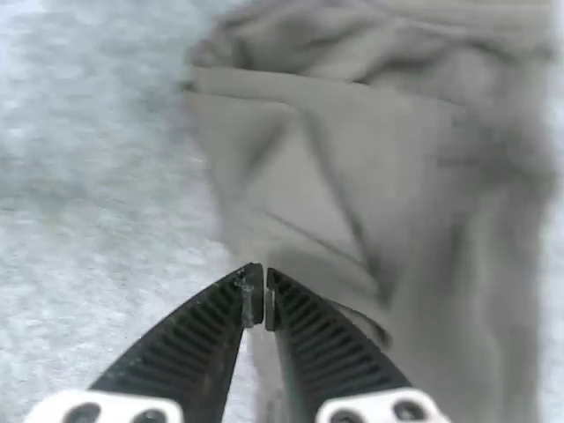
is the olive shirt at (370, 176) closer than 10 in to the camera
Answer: yes
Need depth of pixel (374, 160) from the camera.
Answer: about 151 mm
